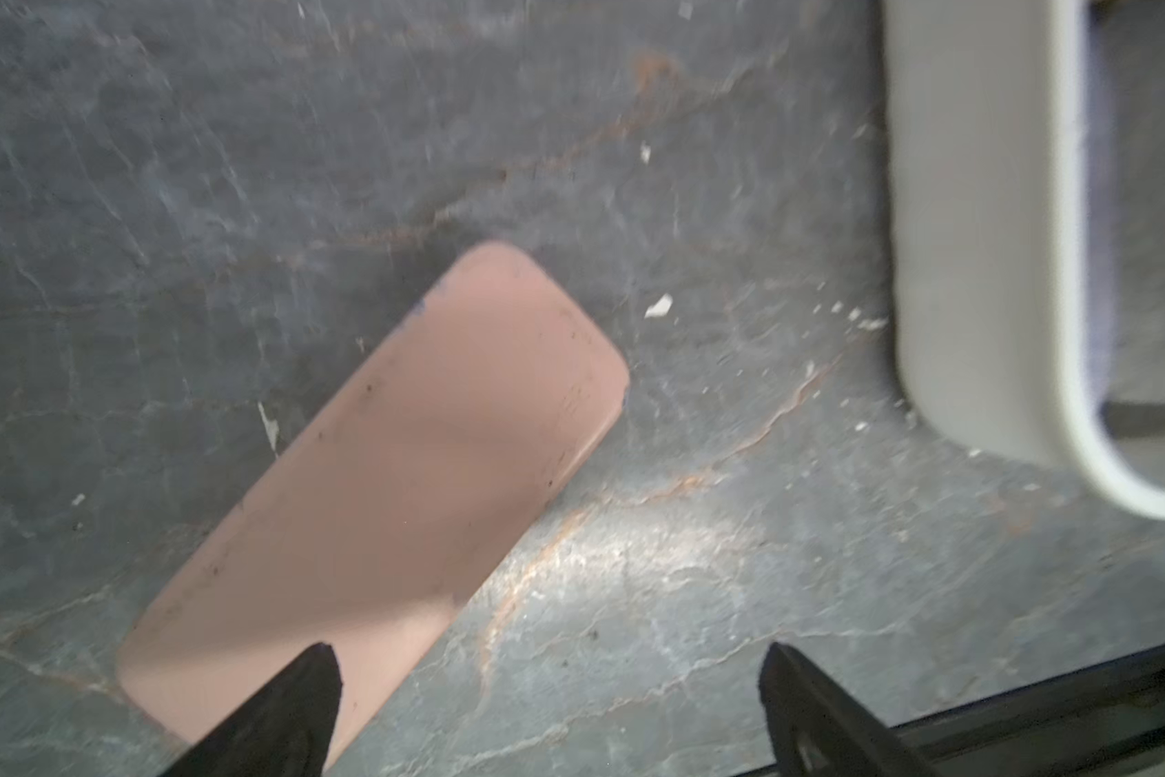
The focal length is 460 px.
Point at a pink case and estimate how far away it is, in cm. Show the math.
Location: (382, 496)
Endpoints: (290, 445), (470, 598)
Size in pixels = sqrt((470 - 290)^2 + (598 - 445)^2) = 236 px
Physical size: about 6.5 cm
Depth = focal length * physical size / size in pixels = 460 * 6.5 / 236 = 12.7 cm
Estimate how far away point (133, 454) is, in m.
0.148
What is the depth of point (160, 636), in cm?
12.4
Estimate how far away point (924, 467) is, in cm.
20.8
